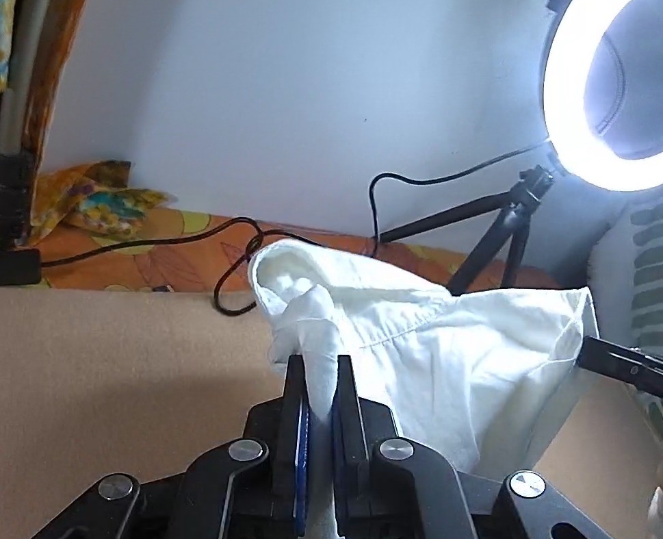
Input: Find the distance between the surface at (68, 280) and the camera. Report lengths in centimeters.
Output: I'd estimate 23.2 centimeters.
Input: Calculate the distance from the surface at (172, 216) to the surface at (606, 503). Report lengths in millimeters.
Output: My estimate is 533 millimeters.
